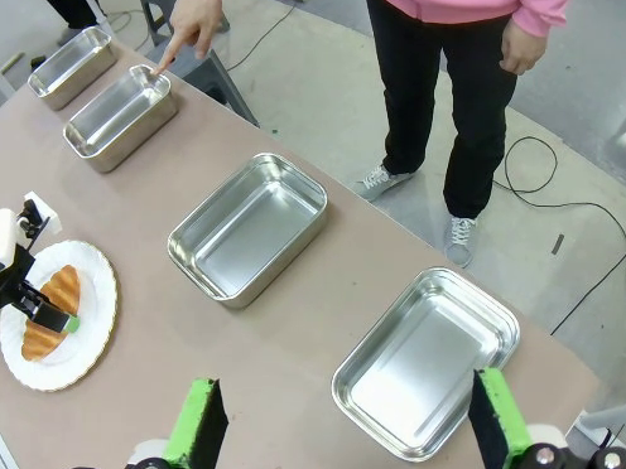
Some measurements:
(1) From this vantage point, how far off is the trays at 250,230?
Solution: It's roughly 593 mm from the lens.
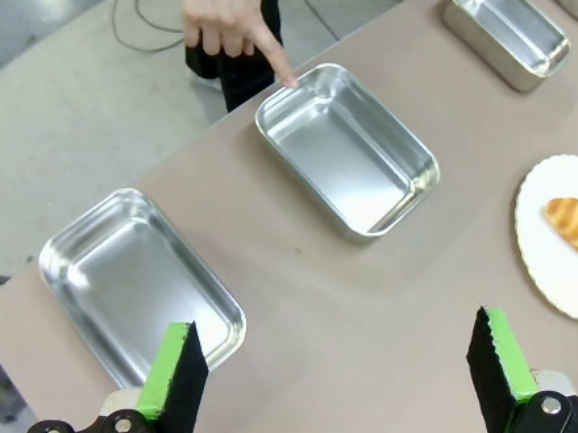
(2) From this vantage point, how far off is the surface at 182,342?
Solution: It's roughly 131 mm from the lens.
